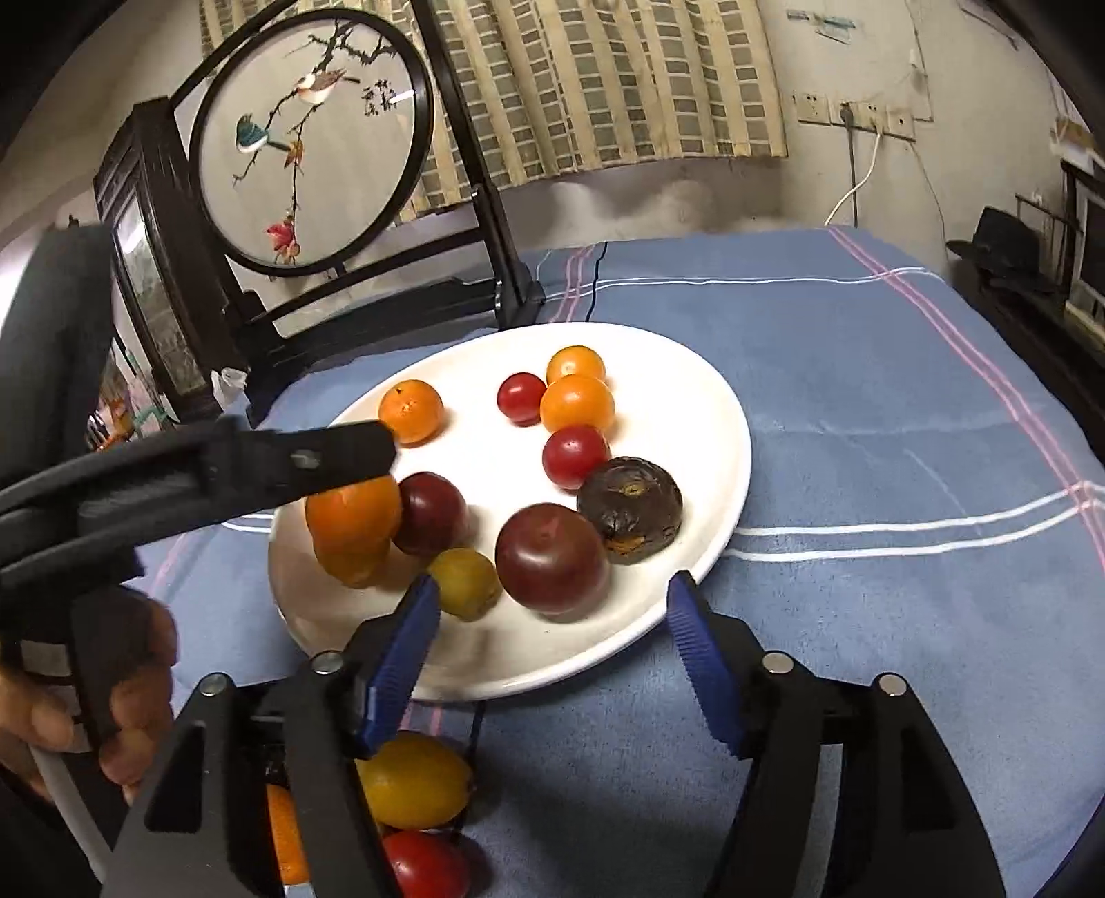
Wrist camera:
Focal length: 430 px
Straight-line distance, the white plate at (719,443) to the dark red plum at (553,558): 10 centimetres.
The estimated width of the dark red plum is 4 centimetres.
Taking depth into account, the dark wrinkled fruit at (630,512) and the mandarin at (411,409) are 16 centimetres apart.
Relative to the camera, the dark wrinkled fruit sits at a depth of 16 centimetres.
